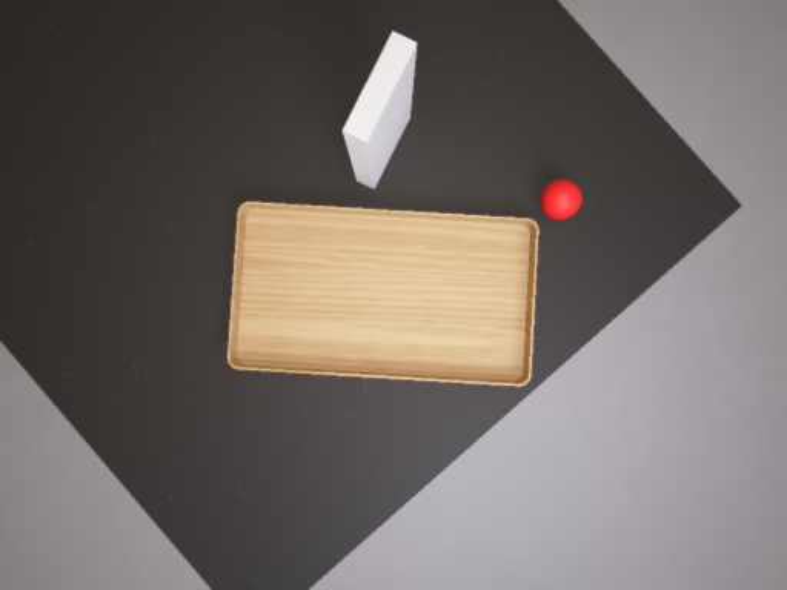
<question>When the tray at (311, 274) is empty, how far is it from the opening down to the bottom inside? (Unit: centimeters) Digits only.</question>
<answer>2</answer>
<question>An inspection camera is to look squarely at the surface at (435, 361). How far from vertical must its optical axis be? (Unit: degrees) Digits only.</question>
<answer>0</answer>
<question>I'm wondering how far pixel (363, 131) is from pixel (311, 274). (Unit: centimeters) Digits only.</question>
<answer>19</answer>
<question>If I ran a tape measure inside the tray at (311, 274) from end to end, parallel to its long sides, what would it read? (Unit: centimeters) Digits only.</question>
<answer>33</answer>
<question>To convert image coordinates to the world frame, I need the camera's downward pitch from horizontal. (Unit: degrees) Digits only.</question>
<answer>89</answer>
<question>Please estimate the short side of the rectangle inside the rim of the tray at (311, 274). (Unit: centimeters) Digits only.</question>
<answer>18</answer>
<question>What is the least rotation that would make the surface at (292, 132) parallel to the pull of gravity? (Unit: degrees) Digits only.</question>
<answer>90</answer>
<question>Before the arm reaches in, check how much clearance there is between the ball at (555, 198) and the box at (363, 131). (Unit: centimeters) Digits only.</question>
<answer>17</answer>
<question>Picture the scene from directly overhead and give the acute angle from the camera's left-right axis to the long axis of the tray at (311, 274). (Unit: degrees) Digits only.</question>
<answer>3</answer>
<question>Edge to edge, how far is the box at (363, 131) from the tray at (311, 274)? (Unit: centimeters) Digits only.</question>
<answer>3</answer>
